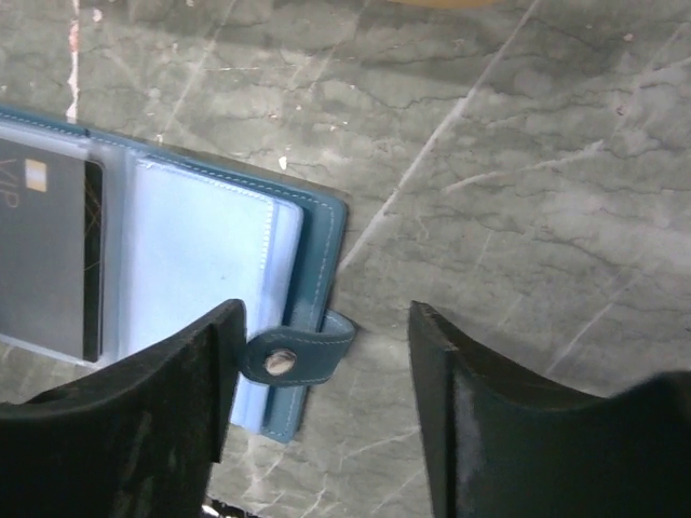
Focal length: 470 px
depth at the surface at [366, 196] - 6.1 inches
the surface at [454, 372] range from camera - 3.5 inches
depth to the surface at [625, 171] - 5.3 inches
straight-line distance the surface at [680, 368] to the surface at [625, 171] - 2.6 inches
